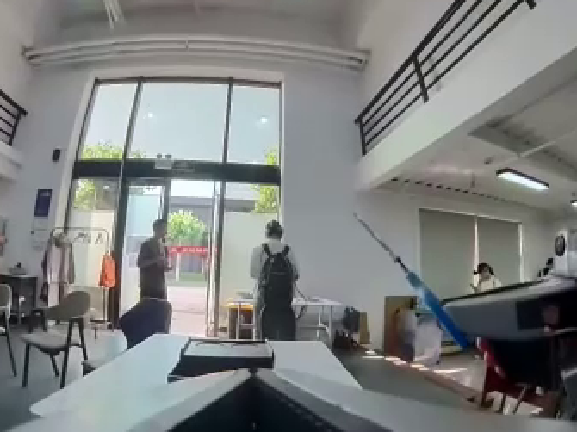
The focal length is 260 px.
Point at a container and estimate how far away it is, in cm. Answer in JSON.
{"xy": [221, 358], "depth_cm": 63.3}
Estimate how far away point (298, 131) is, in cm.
418.4
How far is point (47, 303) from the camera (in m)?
3.363
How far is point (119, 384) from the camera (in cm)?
54.2
